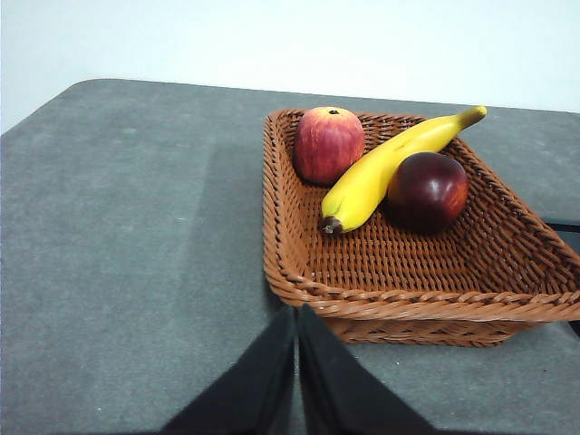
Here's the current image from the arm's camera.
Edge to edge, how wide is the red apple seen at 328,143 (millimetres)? It measures about 68mm.
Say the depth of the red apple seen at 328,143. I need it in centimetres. It's about 38.0cm away.
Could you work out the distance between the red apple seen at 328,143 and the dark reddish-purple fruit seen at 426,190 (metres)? About 0.102m, straight-line.
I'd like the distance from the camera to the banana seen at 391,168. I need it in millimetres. 371mm or so.
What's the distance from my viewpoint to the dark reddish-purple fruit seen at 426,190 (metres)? It's 0.329m away.
